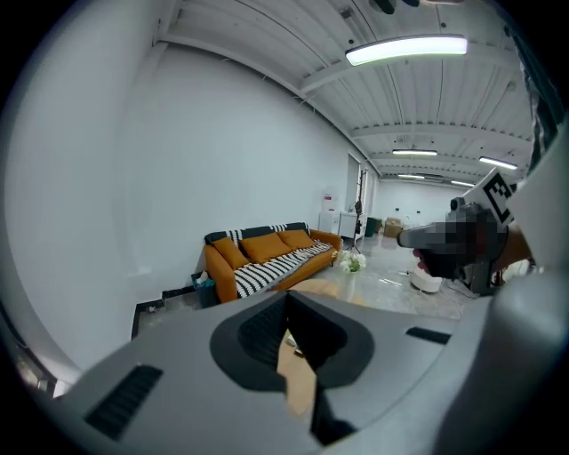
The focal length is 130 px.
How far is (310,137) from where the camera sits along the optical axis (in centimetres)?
209.8

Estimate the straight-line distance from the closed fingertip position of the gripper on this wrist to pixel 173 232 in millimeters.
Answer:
1435

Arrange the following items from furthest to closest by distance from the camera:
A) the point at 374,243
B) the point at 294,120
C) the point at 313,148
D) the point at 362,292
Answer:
the point at 374,243
the point at 313,148
the point at 294,120
the point at 362,292

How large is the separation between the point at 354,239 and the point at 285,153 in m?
2.18

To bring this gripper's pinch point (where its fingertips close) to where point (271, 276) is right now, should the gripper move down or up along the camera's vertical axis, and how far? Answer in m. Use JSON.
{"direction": "down", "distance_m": 0.372}

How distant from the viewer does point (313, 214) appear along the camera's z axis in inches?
98.89

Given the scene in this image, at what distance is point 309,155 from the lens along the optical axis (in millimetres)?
2166

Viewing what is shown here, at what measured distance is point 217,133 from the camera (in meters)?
1.15

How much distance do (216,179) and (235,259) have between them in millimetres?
838

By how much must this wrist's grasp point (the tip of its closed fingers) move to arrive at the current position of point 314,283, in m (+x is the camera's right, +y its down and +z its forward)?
(0.200, 0.346, 0.810)

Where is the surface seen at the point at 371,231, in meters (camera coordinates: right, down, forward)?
(2.789, 0.095, 3.966)

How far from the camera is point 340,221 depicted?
3421 millimetres

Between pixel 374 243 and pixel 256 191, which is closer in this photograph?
pixel 256 191

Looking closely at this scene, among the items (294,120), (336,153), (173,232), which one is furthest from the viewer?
(336,153)

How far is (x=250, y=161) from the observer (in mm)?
1474

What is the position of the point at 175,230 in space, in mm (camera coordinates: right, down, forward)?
(-1044, 19, 1080)

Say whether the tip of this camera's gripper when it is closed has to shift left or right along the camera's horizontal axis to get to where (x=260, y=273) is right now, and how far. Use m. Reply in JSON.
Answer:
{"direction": "left", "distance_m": 0.235}

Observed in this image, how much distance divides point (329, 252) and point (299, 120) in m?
2.13

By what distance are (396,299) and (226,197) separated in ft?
7.59

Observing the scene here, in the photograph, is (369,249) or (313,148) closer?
(313,148)

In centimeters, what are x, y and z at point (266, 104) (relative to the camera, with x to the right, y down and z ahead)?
(-25.3, -164.9, 140.7)

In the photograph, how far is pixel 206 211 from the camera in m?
1.26

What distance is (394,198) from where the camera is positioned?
501.4 centimetres

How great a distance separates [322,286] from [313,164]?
82.75 inches

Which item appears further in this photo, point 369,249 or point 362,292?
point 369,249

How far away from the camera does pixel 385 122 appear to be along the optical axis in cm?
208.3

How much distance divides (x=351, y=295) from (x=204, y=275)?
1262 mm
